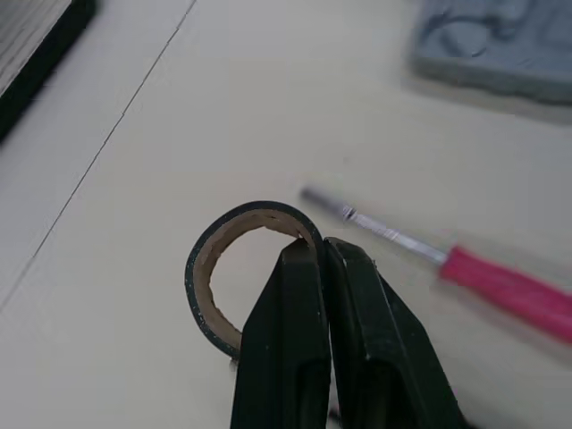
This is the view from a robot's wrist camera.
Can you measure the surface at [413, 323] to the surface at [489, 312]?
0.134 m.

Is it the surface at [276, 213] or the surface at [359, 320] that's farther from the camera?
The surface at [276, 213].

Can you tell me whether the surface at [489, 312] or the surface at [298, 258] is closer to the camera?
The surface at [298, 258].

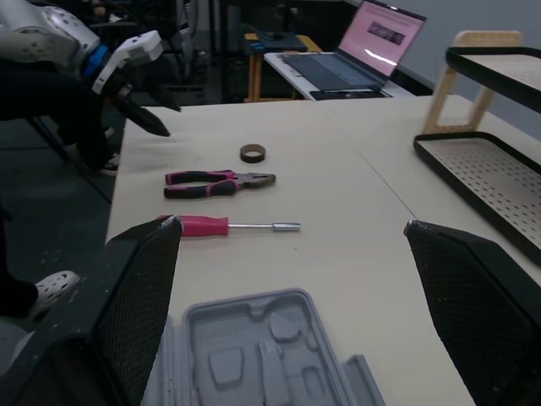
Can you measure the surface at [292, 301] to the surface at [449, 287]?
0.244 m.

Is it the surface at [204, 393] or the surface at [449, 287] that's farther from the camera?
The surface at [204, 393].

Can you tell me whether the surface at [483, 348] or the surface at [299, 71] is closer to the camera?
The surface at [483, 348].

